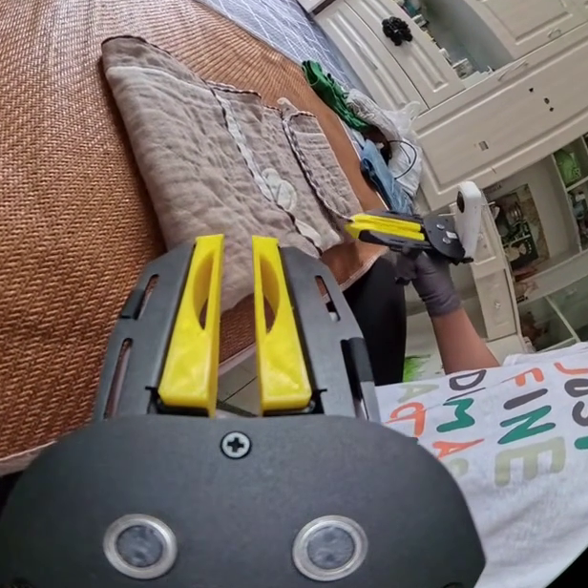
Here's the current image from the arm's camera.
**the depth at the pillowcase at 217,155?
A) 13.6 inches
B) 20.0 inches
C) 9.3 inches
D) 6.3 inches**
A

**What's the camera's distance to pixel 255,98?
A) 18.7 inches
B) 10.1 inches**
A

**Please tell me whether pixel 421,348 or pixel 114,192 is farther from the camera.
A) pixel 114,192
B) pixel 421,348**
B

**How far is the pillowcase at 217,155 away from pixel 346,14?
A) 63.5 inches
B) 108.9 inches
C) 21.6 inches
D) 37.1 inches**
B

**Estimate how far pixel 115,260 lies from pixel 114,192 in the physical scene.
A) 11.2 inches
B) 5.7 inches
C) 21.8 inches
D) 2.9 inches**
D

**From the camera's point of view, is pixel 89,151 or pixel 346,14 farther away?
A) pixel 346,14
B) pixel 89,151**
A

